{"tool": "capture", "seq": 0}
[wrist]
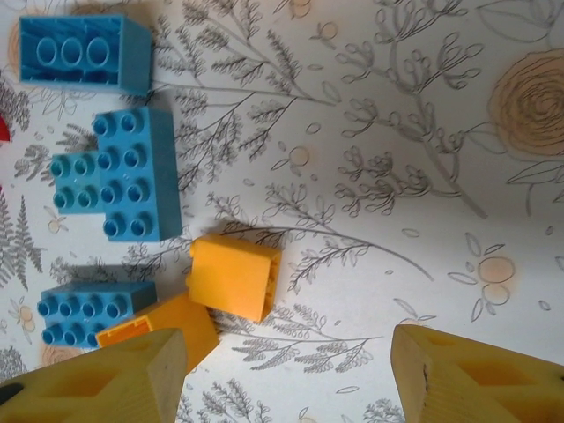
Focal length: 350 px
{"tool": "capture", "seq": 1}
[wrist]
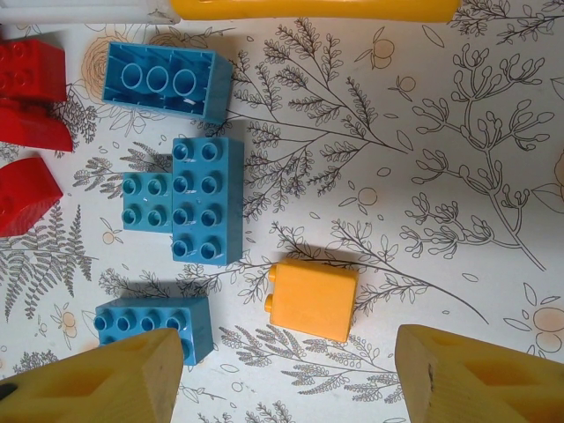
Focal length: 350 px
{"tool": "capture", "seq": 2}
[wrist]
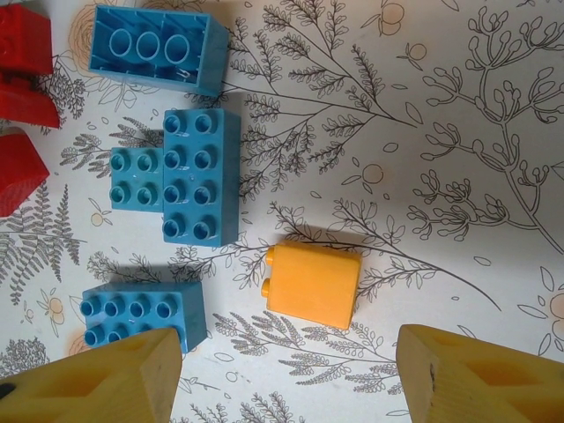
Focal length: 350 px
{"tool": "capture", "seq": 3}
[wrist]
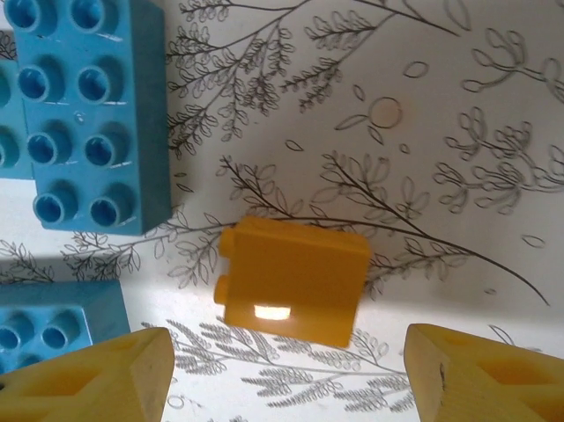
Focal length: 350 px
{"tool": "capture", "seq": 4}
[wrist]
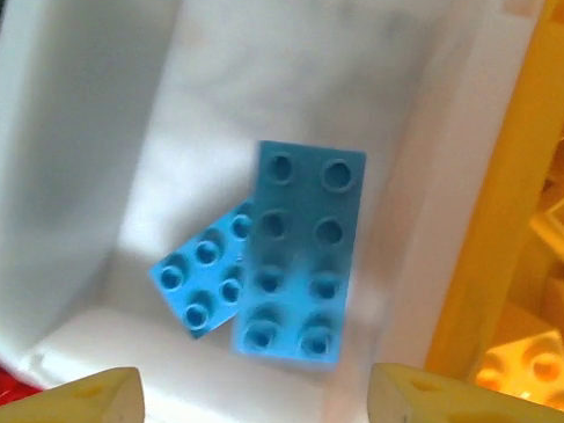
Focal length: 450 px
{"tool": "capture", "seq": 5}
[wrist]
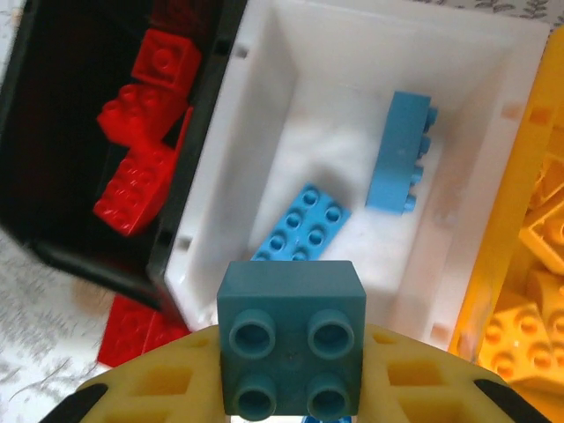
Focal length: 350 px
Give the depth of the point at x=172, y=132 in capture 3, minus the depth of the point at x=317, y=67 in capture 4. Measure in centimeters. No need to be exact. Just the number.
-7

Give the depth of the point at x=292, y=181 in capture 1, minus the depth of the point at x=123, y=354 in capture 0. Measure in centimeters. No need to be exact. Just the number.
10

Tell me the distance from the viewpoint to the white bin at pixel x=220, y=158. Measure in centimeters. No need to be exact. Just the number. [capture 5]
15

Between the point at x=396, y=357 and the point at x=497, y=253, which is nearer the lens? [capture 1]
point at x=396, y=357

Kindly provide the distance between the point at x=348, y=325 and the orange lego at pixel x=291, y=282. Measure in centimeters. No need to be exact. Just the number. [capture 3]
2

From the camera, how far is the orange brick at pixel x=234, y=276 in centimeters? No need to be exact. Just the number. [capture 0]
16

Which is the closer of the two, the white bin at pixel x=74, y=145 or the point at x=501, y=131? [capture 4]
point at x=501, y=131

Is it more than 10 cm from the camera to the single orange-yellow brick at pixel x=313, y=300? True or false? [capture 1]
True.

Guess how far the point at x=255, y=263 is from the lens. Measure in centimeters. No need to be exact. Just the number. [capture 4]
14

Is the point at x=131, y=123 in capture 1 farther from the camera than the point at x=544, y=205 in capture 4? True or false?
True.

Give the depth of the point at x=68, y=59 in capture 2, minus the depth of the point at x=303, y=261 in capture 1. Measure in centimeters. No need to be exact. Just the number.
3

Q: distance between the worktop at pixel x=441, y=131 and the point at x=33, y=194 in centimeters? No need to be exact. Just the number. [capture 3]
13

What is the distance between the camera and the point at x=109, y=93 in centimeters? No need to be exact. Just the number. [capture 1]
18

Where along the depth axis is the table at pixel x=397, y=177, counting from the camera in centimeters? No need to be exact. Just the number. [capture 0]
14

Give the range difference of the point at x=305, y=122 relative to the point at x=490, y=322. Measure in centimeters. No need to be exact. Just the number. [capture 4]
8

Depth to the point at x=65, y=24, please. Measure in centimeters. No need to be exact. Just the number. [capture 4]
12

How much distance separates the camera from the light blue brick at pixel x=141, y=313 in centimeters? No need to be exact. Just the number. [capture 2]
17

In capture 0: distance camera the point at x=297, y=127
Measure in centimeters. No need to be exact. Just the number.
16

